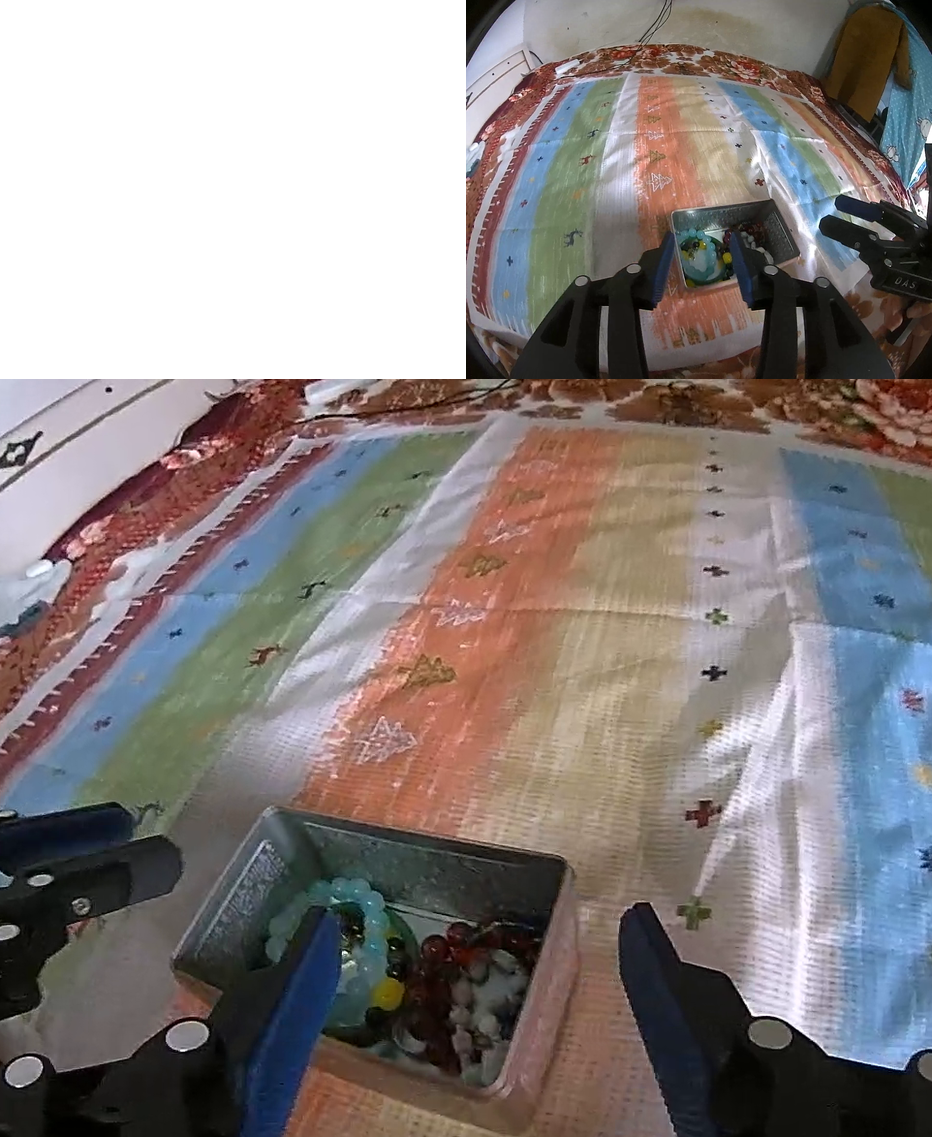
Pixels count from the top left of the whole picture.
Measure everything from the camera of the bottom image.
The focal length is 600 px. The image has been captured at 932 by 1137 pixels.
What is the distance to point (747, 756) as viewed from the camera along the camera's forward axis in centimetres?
30.6

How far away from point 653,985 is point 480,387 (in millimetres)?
985

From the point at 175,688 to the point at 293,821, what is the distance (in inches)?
10.50

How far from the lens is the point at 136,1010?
25.9 cm

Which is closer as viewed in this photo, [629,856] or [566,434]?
[629,856]

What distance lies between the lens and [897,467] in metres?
0.54

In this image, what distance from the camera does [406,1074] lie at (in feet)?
0.54

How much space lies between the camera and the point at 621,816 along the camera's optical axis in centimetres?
30.2

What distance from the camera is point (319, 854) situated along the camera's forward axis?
0.27m

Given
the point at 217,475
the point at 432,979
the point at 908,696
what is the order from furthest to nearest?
the point at 217,475 → the point at 908,696 → the point at 432,979

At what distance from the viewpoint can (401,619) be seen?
45.3cm

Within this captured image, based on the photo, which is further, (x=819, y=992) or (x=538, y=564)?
(x=538, y=564)

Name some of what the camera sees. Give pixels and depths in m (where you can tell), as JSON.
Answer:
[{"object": "pale blue bead bracelet", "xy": [370, 898]}, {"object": "striped cloth", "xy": [588, 686], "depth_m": 0.368}]

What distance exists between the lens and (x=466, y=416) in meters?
0.78

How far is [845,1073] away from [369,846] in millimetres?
211

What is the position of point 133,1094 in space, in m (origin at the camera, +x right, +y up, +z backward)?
(-0.045, -0.044, -0.060)

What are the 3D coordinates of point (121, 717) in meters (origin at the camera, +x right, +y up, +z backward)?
(-0.289, 0.036, -0.440)

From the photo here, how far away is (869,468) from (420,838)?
2.335 feet
